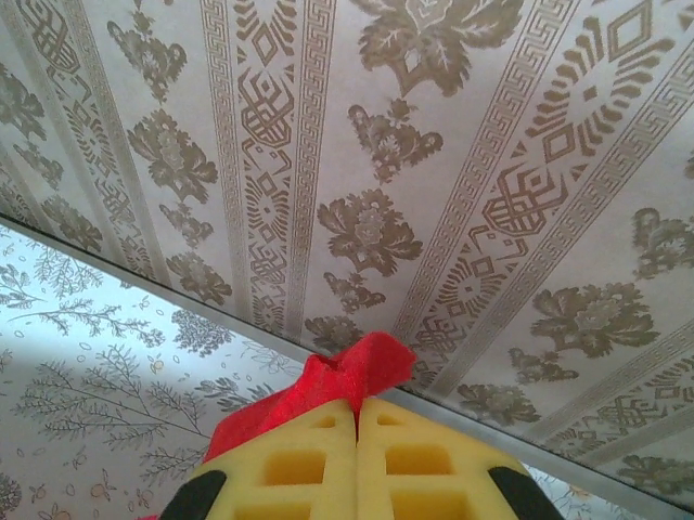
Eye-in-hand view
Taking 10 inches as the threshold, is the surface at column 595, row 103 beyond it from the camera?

no

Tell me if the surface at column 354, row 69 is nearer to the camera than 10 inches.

yes

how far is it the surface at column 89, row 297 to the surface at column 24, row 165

roughly 4.9 inches

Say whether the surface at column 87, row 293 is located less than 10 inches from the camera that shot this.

no

